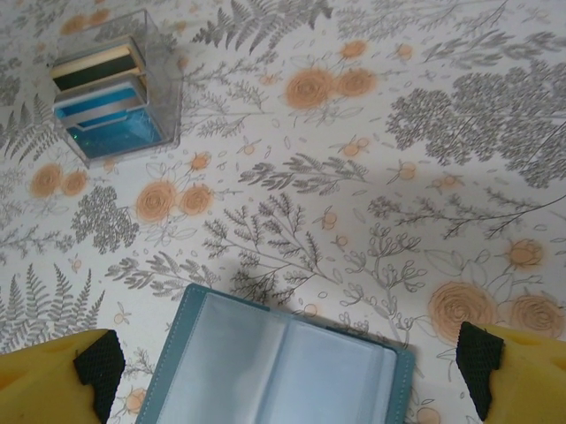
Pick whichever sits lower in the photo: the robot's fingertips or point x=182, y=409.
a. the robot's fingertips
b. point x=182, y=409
b

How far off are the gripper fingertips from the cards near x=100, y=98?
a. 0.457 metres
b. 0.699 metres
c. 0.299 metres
c

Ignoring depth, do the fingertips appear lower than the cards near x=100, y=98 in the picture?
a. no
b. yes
b

